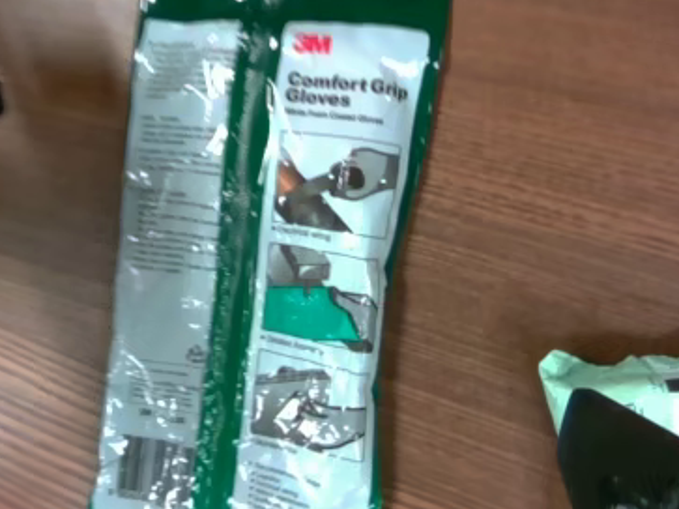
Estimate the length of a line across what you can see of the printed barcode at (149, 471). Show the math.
Actual span ~ 3.7 cm
Opposite edges: (118, 465), (192, 479)
Apparent span = sqrt((192 - 118)**2 + (479 - 465)**2) = 75 px
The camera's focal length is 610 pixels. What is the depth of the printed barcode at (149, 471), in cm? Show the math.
Depth = focal length * actual span / apparent span = 610 * 3.7 / 75 = 30.1 cm
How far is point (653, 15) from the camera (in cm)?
23.2
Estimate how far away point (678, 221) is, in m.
0.23
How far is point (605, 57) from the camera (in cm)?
23.7
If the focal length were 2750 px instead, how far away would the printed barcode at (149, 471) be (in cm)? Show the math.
Depth = focal length * actual span / apparent span = 2750 * 3.7 / 75 = 135.7 cm
